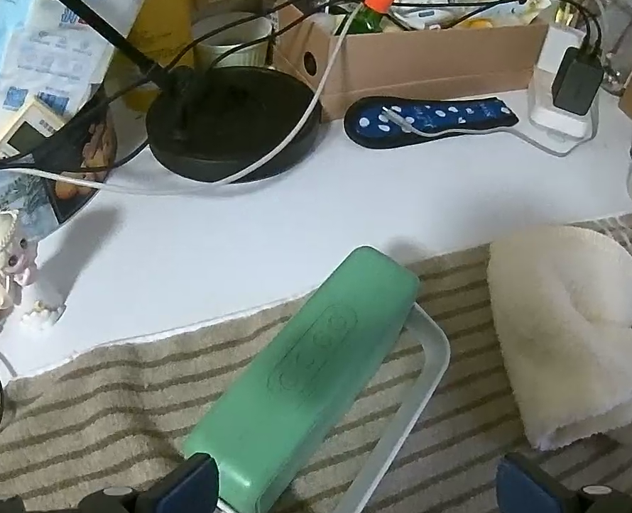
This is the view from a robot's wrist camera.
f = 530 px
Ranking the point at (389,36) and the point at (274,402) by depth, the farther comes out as the point at (389,36).
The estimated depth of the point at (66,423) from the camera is 30.4 centimetres.
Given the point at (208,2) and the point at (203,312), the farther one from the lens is the point at (208,2).
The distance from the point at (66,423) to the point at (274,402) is 16.1 centimetres.
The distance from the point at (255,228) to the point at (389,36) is 22.3 centimetres.
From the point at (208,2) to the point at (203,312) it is 31.5 centimetres.
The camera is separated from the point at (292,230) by 42.8 centimetres.
